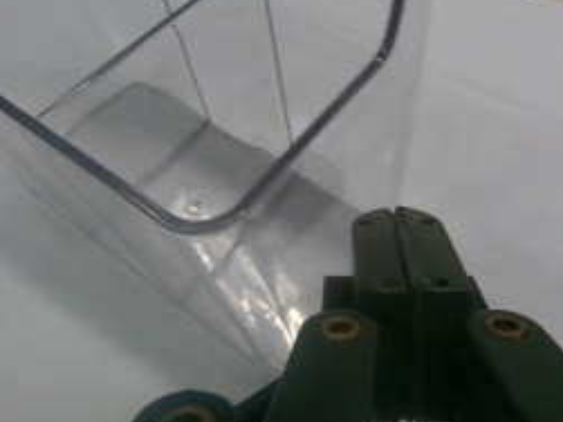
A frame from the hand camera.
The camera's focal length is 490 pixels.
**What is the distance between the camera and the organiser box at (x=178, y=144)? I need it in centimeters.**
18.7

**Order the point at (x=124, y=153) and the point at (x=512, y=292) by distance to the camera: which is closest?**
point at (x=512, y=292)

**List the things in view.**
A clear plastic container, a black gripper and a white surface.

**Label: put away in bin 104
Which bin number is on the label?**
Bin 104

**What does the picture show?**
A black robot gripper with closed jaws is next to an empty clear plastic container on a white surface.

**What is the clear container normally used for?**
Holding or storing things

